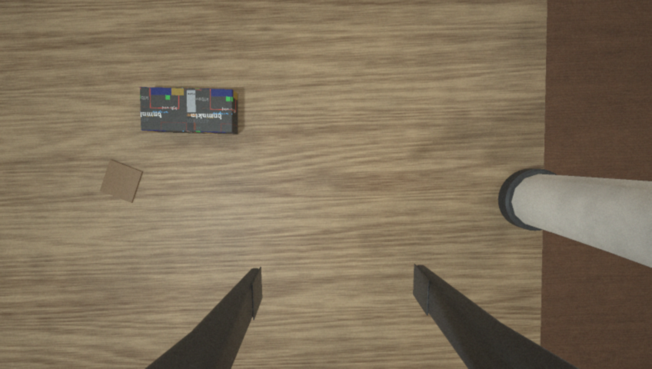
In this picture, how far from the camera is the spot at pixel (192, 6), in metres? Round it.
about 0.39 m

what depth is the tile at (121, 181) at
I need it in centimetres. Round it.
about 40 cm

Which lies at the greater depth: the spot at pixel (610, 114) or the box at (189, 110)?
the spot at pixel (610, 114)

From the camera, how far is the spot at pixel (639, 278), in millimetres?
about 1354 mm

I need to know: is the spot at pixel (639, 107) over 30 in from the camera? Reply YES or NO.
YES

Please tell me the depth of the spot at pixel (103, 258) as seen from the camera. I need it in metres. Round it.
about 0.42 m

